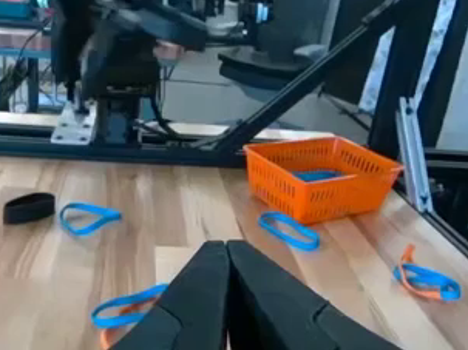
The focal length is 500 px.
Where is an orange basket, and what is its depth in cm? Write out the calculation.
Position in the image: (323, 199)
Edge pixels: (250, 186), (397, 173)
Apparent span = √((397 − 250)² + (186 − 173)²) = 148 px
True span ≈ 16.2 cm
Distance = focal length × true span ÷ apparent span = 500 × 16.2 ÷ 148 = 54.7 cm
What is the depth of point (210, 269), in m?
0.088
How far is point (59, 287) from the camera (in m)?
0.399
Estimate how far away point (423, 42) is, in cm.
61.7
